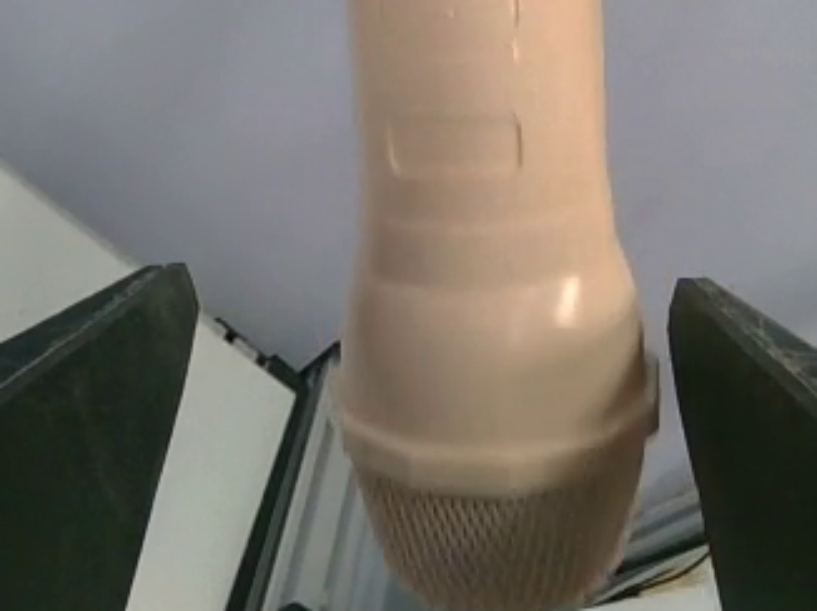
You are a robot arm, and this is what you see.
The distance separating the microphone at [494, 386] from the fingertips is 3.7 centimetres.
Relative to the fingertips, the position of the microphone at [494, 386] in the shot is lower.
